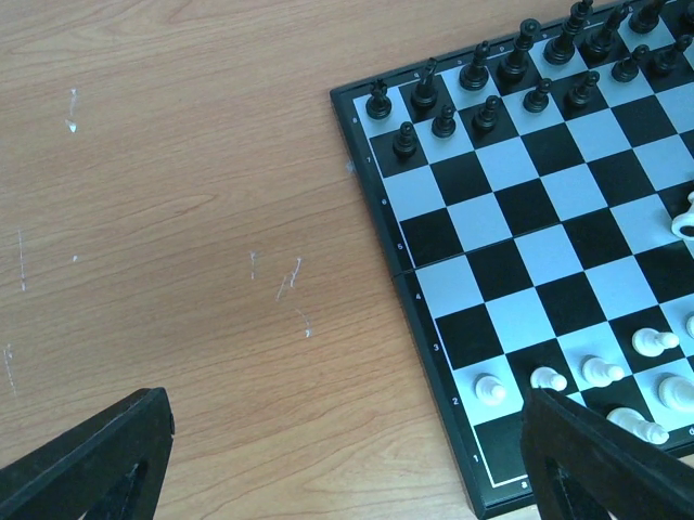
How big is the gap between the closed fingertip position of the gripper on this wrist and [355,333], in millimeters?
175

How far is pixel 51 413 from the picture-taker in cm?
27.1

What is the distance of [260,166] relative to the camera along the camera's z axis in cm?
30.5

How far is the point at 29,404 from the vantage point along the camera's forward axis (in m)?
0.273

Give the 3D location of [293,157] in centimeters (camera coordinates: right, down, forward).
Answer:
(-3.6, -7.5, 30.5)

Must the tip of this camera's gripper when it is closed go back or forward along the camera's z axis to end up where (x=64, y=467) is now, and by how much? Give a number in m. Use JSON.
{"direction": "back", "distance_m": 0.034}

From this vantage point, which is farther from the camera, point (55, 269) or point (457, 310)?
point (55, 269)

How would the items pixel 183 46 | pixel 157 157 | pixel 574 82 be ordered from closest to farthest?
pixel 574 82, pixel 157 157, pixel 183 46

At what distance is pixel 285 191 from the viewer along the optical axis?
0.979 feet

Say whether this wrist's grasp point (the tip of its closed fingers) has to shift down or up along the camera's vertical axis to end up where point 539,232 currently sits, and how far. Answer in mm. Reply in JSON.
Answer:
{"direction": "up", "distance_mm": 53}

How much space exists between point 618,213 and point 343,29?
0.239m

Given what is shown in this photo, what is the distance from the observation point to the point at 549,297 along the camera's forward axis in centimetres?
25.0

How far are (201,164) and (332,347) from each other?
0.164 m

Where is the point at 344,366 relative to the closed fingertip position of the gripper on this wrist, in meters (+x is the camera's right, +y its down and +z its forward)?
(0.000, 0.031, 0.170)

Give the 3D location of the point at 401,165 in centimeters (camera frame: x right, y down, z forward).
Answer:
(3.9, -6.4, 28.0)

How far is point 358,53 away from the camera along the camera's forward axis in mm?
323

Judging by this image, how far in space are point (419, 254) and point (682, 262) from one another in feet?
0.509

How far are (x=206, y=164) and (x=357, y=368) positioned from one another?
0.594 feet

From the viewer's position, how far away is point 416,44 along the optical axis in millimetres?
321

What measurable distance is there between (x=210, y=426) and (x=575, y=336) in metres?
0.225

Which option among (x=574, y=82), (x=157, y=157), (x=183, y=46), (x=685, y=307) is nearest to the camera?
(x=685, y=307)

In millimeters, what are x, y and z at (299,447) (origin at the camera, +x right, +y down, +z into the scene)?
(-26, 112, 255)

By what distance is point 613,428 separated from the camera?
0.071 meters

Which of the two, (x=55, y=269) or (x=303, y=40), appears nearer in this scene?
(x=55, y=269)

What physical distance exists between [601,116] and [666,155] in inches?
1.82

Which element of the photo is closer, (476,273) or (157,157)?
(476,273)

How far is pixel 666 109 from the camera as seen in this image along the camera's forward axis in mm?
274
